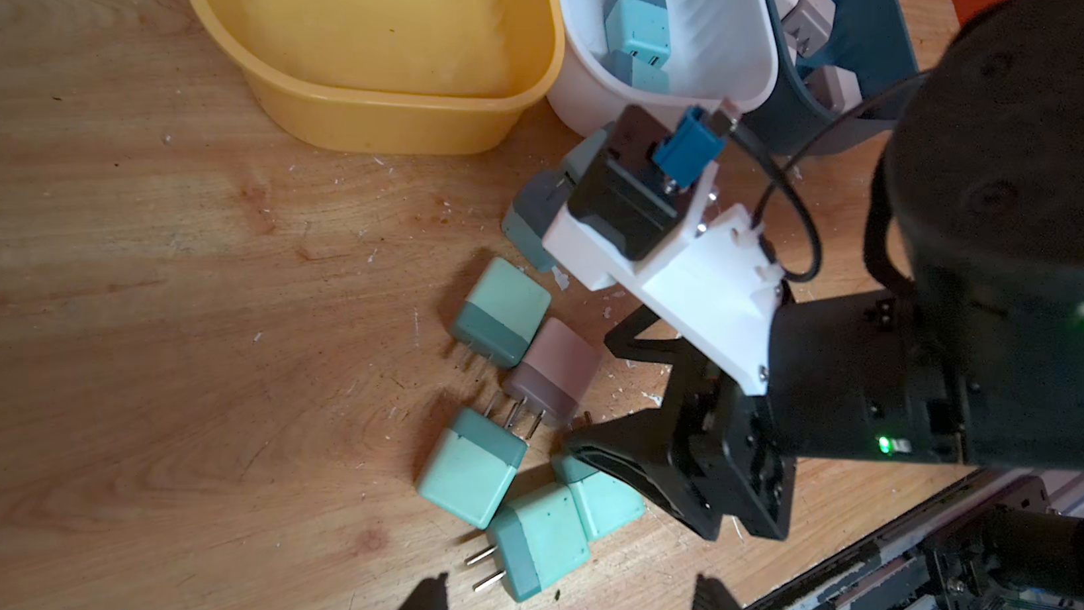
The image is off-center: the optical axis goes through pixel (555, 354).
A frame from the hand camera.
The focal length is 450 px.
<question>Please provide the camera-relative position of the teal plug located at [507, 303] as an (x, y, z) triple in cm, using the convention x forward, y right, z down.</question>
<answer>[24.2, -3.1, -2.2]</answer>
